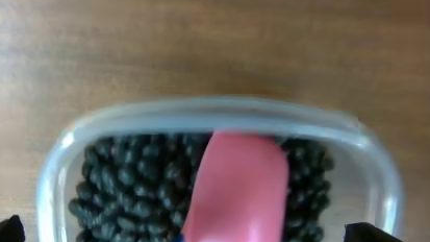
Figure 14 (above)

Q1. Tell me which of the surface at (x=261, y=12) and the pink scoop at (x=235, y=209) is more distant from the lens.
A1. The more distant is the surface at (x=261, y=12).

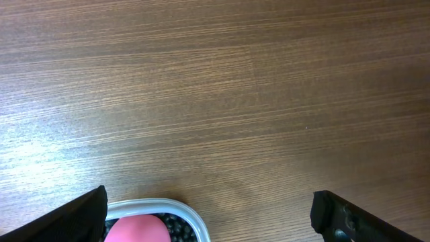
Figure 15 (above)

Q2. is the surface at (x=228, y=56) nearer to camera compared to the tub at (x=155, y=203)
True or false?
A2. false

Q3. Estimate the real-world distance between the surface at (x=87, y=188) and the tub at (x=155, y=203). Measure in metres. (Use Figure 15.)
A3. 0.121 meters or so.

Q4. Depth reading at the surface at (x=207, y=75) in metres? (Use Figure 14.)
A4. Somewhere near 0.207 meters.

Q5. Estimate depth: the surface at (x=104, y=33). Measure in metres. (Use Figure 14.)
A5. It's 0.197 meters away.

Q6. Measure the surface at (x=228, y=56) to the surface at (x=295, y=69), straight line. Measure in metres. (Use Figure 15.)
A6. I get 0.090 meters.

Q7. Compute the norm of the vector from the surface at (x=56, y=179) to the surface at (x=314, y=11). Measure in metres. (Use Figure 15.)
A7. Around 0.397 meters.

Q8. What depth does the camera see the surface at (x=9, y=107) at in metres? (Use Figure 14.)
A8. That's 0.204 meters.

